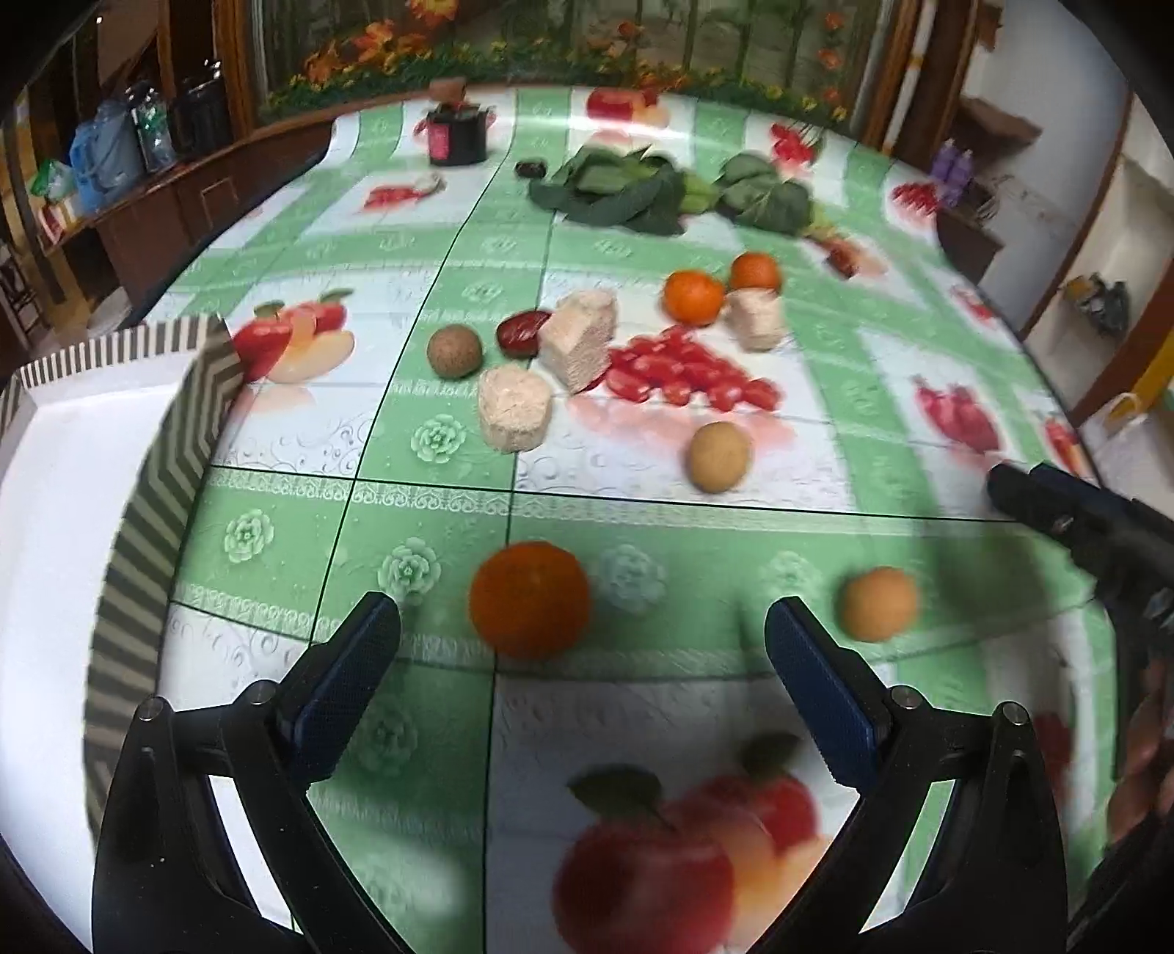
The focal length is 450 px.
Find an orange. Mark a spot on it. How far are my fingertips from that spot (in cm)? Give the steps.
Where the fingertips would meet: at (580, 597), depth ~ 13.1 cm
Orange: at (530, 600), depth ~ 10.7 cm
Ahead = object depth - fingertip depth = 10.7 - 13.1 = -2.4 cm
Right of the fingertips ~ -1.2 cm
Down from the fingertips ~ -0.5 cm
Distance = sqrt(ahead**2 + right**2 + down**2) = sqrt((-2.4)**2 + (-1.2)**2 + (-0.5)**2) = 2.7 cm
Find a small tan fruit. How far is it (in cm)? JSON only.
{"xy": [879, 604], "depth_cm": 11.8}
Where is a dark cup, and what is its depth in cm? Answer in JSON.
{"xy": [459, 136], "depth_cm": 31.3}
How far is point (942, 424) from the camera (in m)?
0.202
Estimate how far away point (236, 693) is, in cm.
9.9
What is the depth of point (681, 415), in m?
0.179
